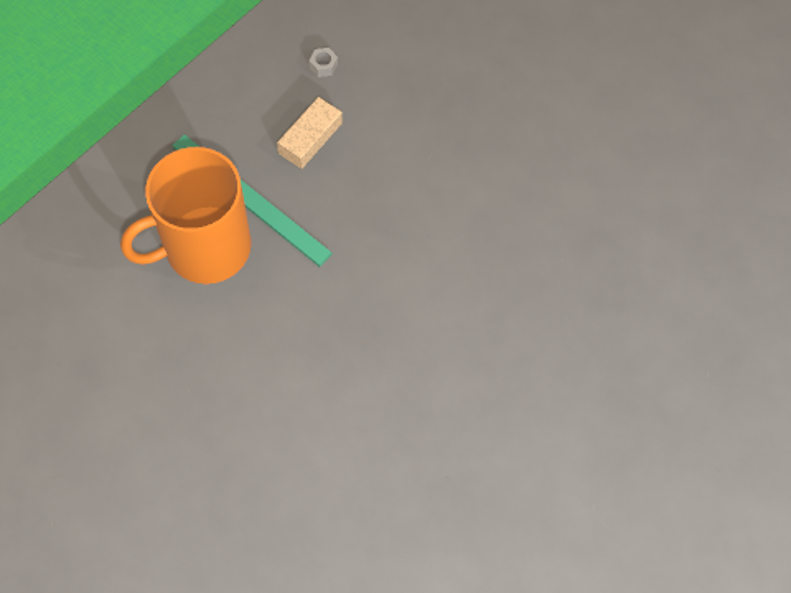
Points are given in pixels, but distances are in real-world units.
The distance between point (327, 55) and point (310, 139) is 0.110 meters.
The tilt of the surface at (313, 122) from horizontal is 0 degrees.
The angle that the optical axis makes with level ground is 67 degrees.
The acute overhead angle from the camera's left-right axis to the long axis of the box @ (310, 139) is 54 degrees.
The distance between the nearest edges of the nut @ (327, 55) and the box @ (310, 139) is 0.038 meters.
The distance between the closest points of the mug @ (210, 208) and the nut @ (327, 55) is 0.176 meters.
